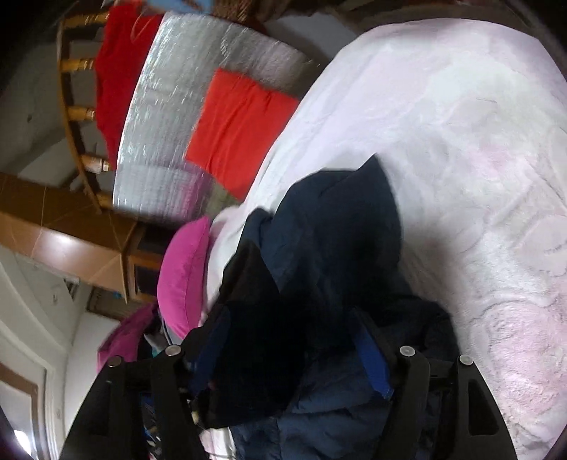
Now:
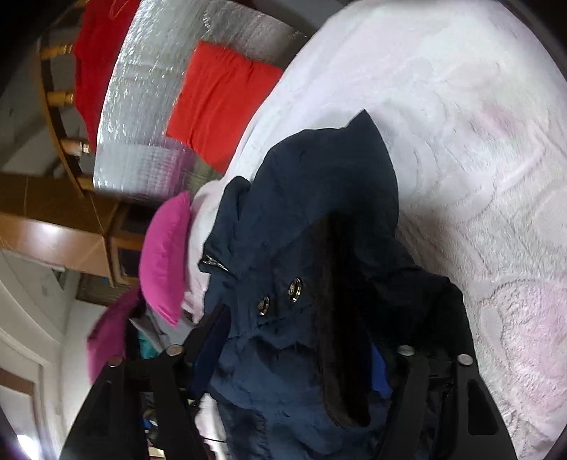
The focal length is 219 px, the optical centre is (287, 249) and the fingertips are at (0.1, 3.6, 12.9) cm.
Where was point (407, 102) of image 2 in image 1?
[413, 145]
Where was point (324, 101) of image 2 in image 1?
[339, 138]
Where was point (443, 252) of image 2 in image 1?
[439, 280]
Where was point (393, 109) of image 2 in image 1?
[400, 152]
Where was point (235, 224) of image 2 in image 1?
[256, 252]
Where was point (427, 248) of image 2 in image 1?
[427, 276]
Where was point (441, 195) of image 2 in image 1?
[439, 231]
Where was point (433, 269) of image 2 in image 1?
[430, 294]
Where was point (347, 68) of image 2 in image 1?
[359, 106]
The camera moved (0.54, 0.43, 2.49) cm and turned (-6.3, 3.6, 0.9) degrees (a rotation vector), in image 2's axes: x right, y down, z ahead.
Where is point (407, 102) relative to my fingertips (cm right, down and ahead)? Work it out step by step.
In image 1: (413, 145)
Lens distortion: too large to triangulate
Estimated depth ≈ 11.3 cm
Right of the camera ≈ 8.6 cm
Down from the camera ≈ -10.6 cm
Offset = (right, down, depth) - fingertips = (8.6, -10.6, 11.3) - (0.1, 3.6, 12.9) = (8.5, -14.2, -1.6) cm
Between the fingers? no
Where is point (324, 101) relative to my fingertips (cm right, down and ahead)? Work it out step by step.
In image 1: (339, 138)
Lens distortion: too large to triangulate
Estimated depth ≈ 19.9 cm
Right of the camera ≈ 4.1 cm
Down from the camera ≈ -16.5 cm
Offset = (right, down, depth) - fingertips = (4.1, -16.5, 19.9) - (0.1, 3.6, 12.9) = (4.0, -20.1, 7.0) cm
Between the fingers? no
